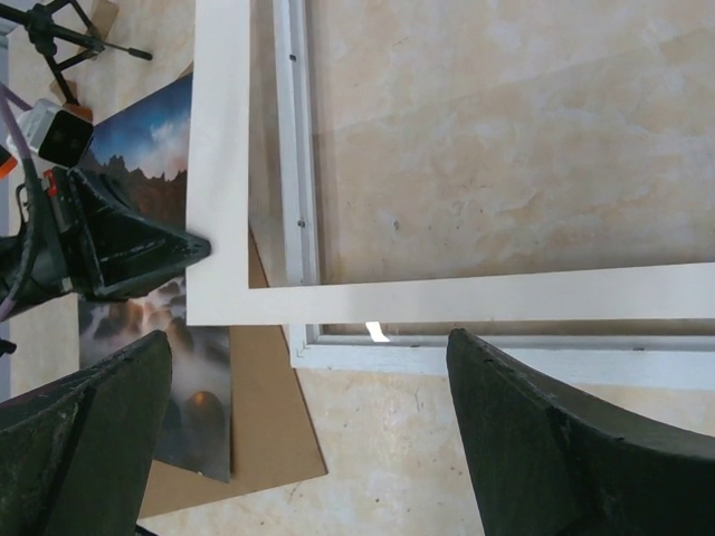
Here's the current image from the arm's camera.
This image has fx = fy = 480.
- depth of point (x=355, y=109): 0.362 m
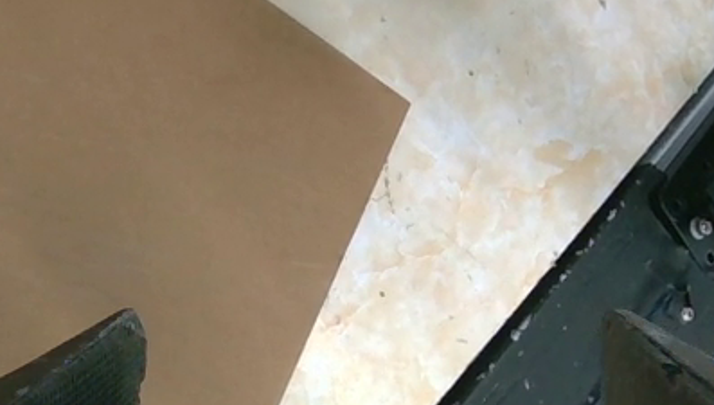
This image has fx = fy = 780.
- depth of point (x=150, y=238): 0.312 m
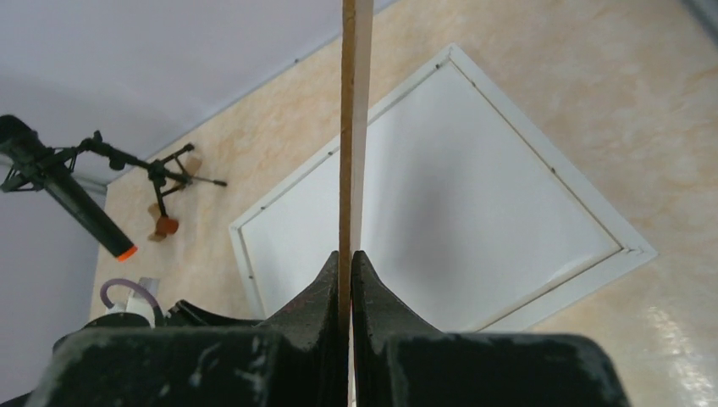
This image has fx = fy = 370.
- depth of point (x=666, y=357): 0.309 m
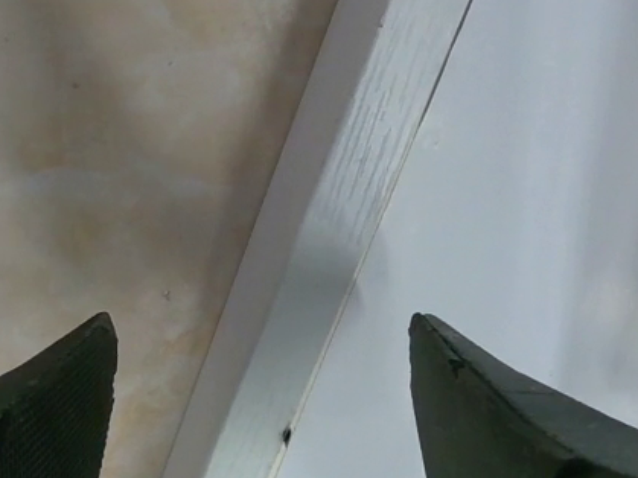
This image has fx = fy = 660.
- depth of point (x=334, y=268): 0.155 m
